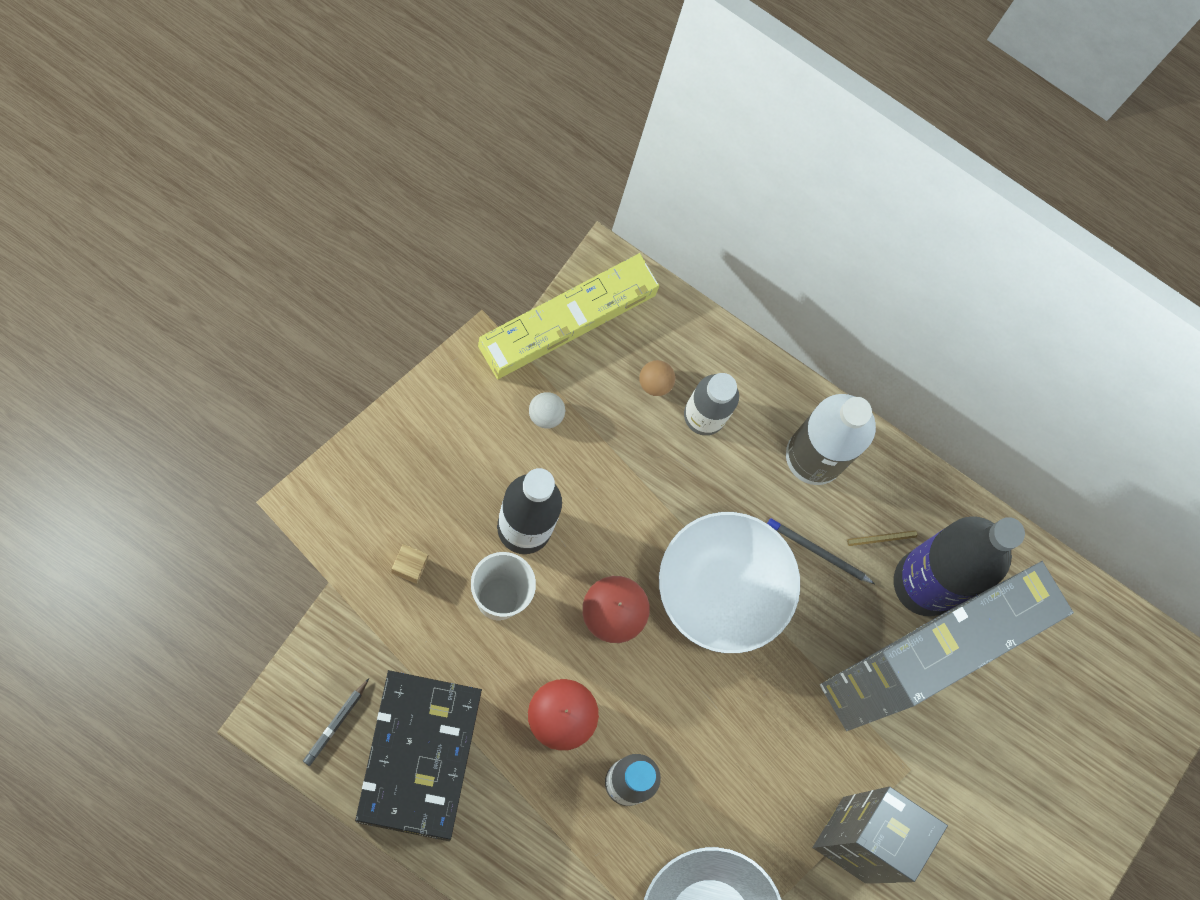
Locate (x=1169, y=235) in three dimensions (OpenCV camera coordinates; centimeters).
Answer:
(94.8, -35.7, 324.8)

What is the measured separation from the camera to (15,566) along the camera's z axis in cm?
294.0

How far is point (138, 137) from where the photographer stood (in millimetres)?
3109

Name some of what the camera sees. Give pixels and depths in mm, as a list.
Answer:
- bottle [632, 780]: 1956 mm

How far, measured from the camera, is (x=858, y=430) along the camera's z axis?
2.000 metres

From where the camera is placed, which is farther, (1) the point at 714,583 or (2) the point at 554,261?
(2) the point at 554,261

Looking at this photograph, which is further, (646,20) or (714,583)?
(646,20)

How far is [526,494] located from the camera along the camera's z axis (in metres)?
1.904

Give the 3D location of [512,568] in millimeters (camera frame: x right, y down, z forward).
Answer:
(-92, 125, 2051)

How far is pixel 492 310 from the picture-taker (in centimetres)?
310.3

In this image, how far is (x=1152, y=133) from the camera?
3.287 m

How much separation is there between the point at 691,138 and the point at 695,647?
550 millimetres

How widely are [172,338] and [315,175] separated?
0.349 m

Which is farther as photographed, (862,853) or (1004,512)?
(1004,512)

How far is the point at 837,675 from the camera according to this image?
2.027 meters

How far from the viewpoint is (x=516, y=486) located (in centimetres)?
196.6

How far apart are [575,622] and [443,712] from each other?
188 millimetres

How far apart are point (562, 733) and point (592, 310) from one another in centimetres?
46.5
